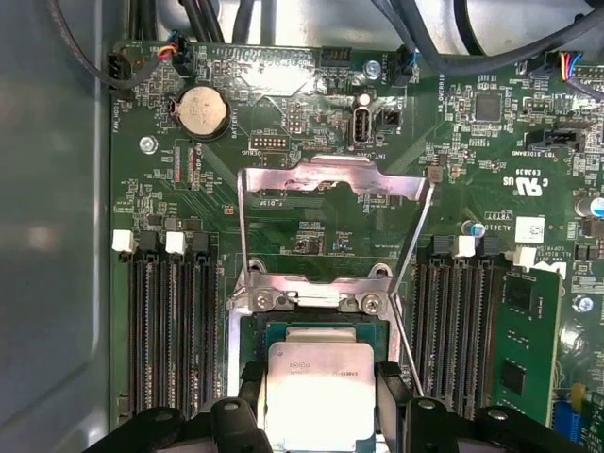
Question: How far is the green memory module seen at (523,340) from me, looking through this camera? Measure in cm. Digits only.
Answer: 14.6

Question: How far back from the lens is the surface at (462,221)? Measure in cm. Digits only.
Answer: 16.5

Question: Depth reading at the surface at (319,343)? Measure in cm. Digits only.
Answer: 15.2

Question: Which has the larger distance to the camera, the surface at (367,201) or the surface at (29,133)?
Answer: surface at (367,201)

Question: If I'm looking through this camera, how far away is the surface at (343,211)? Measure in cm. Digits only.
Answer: 16.3

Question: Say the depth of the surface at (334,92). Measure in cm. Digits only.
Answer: 16.1

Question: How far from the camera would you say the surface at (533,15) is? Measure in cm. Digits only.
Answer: 17.4

